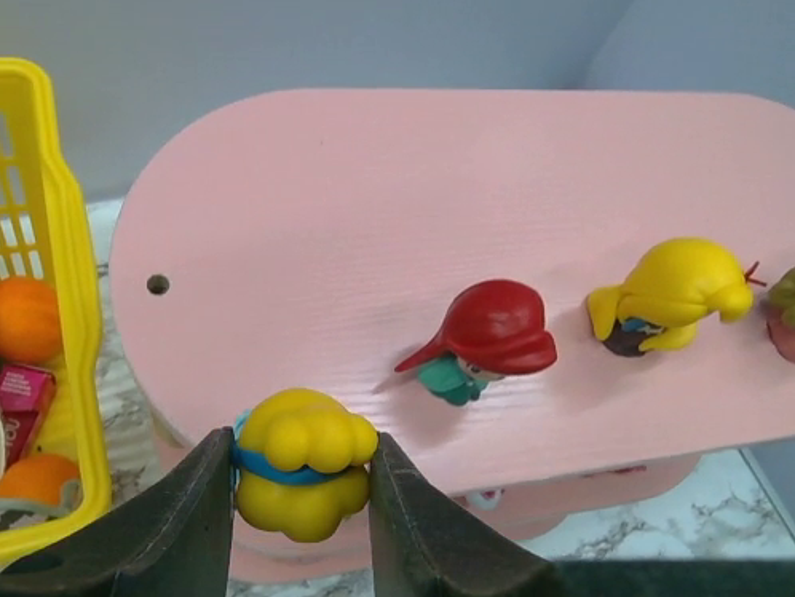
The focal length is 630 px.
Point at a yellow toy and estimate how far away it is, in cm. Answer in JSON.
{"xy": [302, 449], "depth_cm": 12.2}
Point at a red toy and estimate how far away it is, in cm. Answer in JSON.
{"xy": [494, 337], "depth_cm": 19.1}
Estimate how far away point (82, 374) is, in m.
0.332
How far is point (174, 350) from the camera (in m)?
0.219
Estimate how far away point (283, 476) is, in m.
0.126
